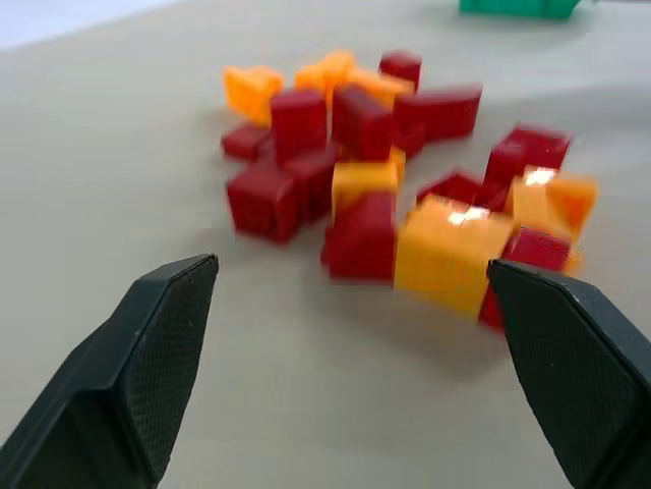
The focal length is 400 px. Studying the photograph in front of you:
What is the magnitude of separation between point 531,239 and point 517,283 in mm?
67

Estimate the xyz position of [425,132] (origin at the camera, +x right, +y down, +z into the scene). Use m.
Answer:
(0.066, -0.075, 0.265)

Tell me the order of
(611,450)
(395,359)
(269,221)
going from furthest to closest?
1. (269,221)
2. (395,359)
3. (611,450)

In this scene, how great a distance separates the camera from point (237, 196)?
19.1 centimetres

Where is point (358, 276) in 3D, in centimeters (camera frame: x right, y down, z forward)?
(1.4, 1.3, 17.6)

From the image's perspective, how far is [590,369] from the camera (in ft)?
0.21

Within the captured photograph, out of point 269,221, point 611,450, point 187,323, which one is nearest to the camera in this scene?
point 611,450

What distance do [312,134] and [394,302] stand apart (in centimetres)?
11.0

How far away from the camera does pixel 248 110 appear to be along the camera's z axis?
0.30 m

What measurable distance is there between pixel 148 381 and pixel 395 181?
146 mm

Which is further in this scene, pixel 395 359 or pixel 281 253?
pixel 281 253

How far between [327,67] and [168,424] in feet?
0.95

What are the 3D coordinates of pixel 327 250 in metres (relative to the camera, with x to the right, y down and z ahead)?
(0.001, 0.002, 0.181)

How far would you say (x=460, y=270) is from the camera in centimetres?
15.0

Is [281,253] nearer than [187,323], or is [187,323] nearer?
[187,323]

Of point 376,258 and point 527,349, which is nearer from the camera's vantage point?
point 527,349

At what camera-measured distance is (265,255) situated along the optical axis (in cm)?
19.9

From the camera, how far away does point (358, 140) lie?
0.20m

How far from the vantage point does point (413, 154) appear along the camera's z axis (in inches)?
9.93

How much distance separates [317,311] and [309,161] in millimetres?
82

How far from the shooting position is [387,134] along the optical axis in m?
0.20

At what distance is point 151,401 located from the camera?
6.4cm

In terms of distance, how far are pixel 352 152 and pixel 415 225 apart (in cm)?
7.2
